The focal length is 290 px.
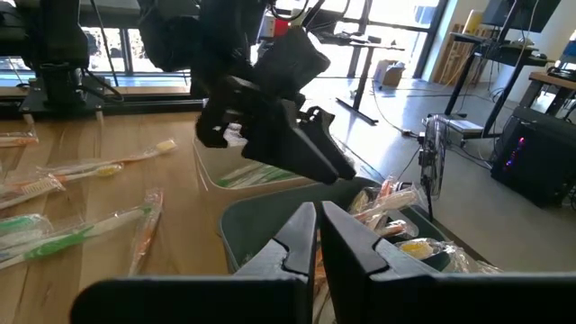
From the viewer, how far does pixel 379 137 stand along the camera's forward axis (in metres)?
2.77

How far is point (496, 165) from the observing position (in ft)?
7.97

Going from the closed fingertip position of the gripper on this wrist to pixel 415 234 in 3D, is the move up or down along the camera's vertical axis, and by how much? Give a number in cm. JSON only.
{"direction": "down", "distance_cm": 6.0}

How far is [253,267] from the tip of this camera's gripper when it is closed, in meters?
0.05

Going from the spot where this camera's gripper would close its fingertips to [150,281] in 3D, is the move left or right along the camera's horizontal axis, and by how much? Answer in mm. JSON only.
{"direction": "left", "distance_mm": 28}

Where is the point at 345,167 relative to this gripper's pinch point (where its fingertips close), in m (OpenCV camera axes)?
(0.038, -0.013, 0.168)

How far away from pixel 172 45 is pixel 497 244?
198.5cm

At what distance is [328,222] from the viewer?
8.8 centimetres

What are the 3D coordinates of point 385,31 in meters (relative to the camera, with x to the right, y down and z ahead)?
(1.416, -1.990, 4.462)

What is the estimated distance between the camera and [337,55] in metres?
4.34

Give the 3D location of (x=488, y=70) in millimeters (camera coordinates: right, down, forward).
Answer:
(3183, -1485, 4727)

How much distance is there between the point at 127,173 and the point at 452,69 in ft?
18.26

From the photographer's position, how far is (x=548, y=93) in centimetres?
266.7

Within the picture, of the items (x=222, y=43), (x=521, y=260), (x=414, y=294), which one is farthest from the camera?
(x=521, y=260)

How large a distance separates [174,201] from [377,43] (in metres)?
2.75

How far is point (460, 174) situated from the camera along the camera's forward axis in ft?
7.76

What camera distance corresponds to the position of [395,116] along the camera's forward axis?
3.32 metres

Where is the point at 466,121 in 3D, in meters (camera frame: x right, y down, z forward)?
(1.782, -0.407, 2.986)

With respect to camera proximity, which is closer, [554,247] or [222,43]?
[222,43]

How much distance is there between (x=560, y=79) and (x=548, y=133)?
1.215 feet

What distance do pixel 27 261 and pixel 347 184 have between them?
1.135 ft

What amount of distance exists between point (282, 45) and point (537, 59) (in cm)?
323.6

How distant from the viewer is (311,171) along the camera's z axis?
0.24 meters

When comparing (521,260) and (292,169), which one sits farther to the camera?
(521,260)

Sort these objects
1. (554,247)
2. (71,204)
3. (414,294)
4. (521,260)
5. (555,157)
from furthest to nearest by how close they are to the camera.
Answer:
(555,157)
(554,247)
(521,260)
(71,204)
(414,294)

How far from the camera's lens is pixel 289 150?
0.793ft

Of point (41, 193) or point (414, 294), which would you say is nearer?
point (414, 294)
